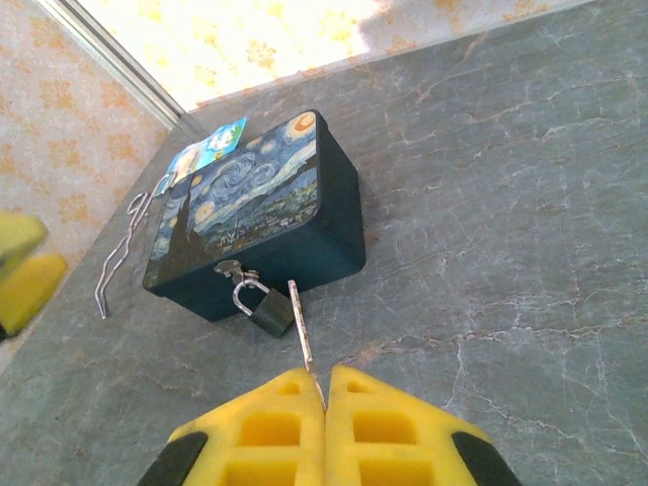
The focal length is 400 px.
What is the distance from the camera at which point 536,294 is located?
23.1 centimetres

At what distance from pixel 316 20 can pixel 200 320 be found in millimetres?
397

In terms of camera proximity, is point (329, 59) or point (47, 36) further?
point (47, 36)

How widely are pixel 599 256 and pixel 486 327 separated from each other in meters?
0.07

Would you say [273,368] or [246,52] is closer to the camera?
[273,368]

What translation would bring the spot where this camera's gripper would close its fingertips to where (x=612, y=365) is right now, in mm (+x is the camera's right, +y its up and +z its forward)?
(140, -27, 100)

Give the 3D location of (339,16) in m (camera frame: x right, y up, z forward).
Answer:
(0.014, 0.279, 0.492)

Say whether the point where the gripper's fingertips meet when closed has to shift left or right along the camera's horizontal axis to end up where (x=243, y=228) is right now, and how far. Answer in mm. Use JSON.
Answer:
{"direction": "left", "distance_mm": 62}

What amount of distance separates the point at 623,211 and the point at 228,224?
26.1cm

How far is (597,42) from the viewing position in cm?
31.2

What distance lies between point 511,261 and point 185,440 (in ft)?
0.77

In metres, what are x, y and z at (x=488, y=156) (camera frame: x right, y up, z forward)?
(0.124, 0.065, 0.306)

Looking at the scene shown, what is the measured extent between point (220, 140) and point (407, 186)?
0.31m

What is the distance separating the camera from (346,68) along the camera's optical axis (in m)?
0.51

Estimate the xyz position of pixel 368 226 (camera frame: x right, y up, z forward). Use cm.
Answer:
(3.3, 1.1, 33.2)

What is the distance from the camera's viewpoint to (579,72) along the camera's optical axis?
0.30m

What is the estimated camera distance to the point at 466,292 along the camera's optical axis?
0.835ft

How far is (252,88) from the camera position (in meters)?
0.64

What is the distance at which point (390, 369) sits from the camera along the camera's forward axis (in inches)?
9.96

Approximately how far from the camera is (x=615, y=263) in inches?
8.58

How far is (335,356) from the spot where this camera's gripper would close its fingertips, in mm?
191

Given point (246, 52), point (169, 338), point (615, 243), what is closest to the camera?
point (615, 243)

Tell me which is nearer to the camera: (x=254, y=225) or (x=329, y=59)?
(x=254, y=225)

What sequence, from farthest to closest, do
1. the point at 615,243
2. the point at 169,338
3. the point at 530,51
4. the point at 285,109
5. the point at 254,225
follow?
the point at 285,109 > the point at 169,338 > the point at 530,51 > the point at 254,225 > the point at 615,243

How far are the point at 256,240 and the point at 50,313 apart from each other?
47.1cm

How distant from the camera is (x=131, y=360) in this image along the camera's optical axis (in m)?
0.40

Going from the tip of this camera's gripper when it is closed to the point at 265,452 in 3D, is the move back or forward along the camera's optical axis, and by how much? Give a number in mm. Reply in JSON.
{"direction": "back", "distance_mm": 34}
